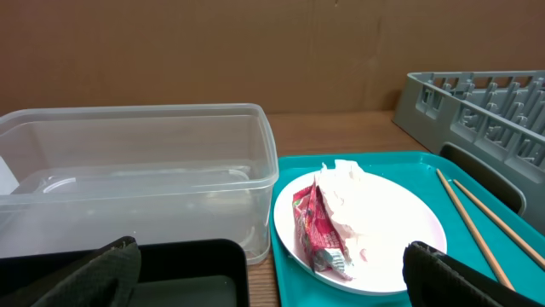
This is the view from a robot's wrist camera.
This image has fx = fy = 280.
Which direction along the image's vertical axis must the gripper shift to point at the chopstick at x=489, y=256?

down

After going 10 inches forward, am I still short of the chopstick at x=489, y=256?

No.

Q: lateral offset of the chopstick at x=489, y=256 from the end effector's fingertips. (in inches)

right by 9.0

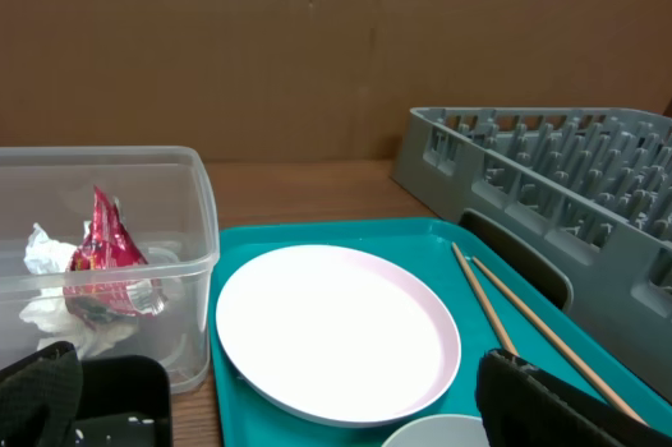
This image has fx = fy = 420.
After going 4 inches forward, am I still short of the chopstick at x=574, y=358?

Yes.

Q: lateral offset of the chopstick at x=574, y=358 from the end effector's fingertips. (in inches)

right by 9.2

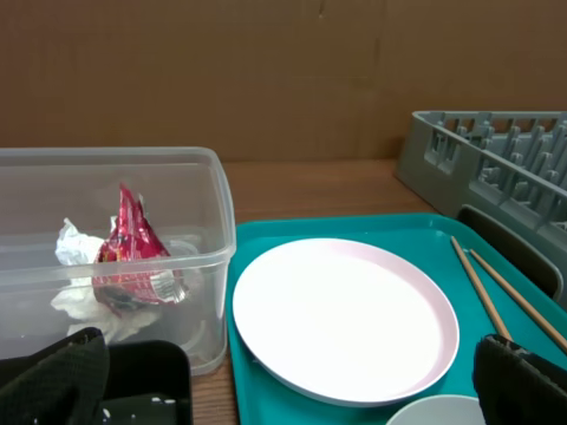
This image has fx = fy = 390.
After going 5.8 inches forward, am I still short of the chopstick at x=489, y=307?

Yes.

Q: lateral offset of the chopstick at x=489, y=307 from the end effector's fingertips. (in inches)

right by 7.2

